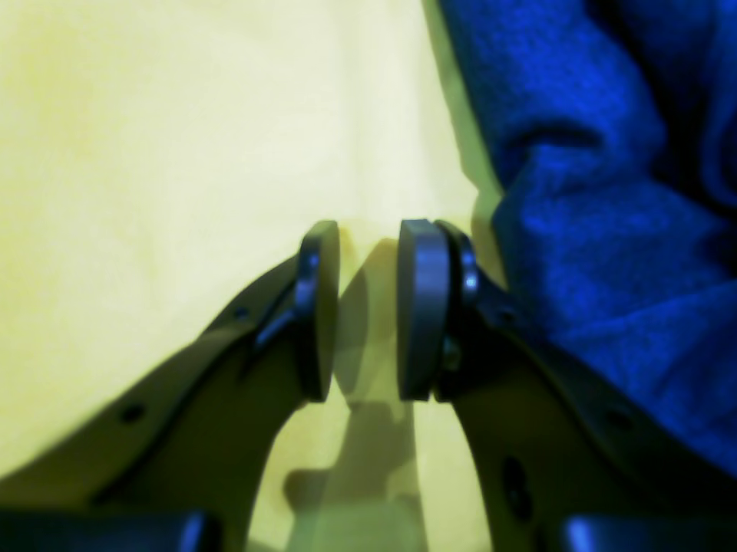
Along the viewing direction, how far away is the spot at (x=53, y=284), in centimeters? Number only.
10.7
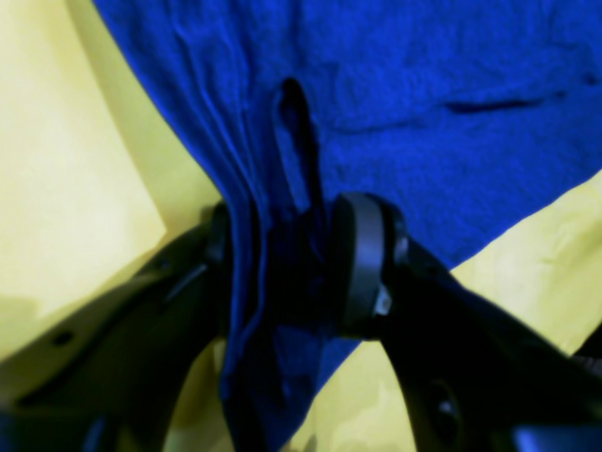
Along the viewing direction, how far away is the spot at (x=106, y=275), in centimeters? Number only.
9.8
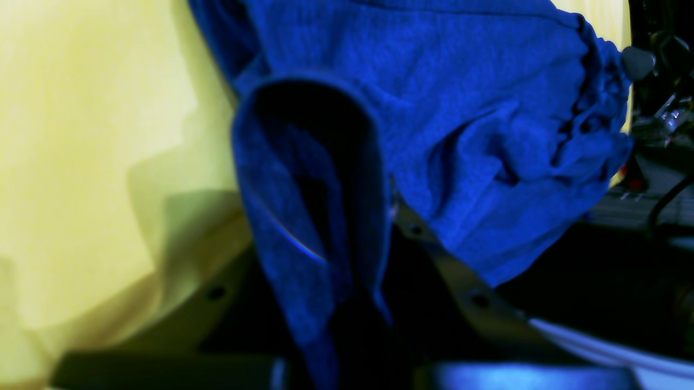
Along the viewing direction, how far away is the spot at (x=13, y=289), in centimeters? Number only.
7.2
